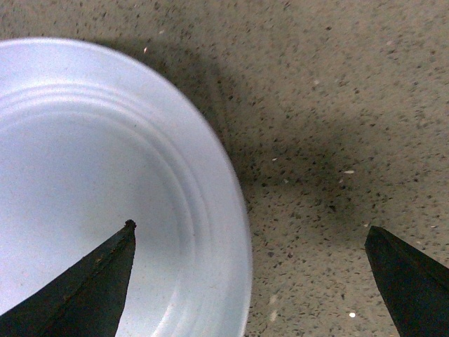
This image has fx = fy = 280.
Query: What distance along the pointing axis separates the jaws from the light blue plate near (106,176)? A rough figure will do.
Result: approximately 5 centimeters
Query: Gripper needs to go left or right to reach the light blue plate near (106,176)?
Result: left
